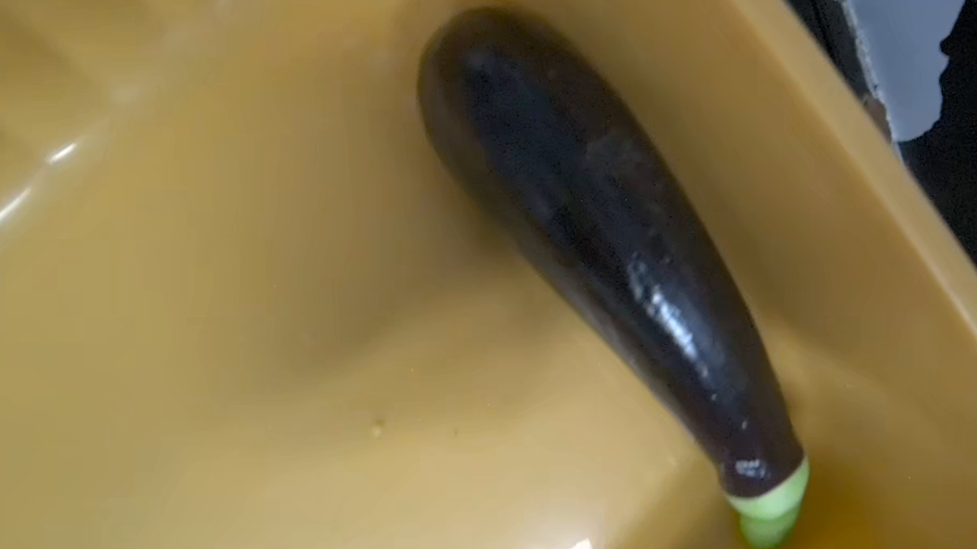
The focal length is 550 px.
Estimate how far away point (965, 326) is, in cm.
10.5
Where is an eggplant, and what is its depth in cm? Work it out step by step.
Position in the image: (537, 136)
Opposite edges: (446, 24), (808, 474)
Size in the image = sqrt((808 - 446)^2 + (474 - 24)^2) = 578 px
Real size: about 14.0 cm
Depth = focal length * real size / size in the image = 550 * 14.0 / 578 = 13.3 cm
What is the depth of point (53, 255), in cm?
13.6
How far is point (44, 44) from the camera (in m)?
0.120
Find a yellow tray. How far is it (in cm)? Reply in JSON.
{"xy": [164, 372], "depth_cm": 14.3}
